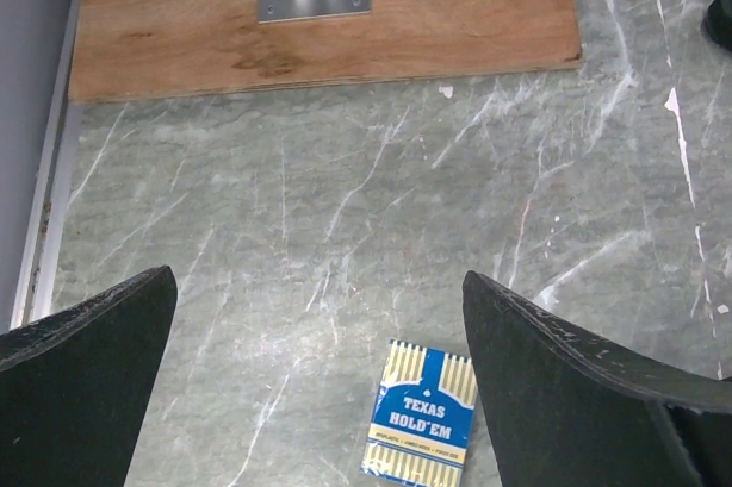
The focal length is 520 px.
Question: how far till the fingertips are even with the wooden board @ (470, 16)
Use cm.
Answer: Approximately 32.8 centimeters.

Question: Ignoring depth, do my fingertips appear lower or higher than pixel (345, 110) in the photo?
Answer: Lower.

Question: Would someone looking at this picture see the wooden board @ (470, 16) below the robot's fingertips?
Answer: No.

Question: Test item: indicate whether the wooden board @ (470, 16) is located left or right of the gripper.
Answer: Right.

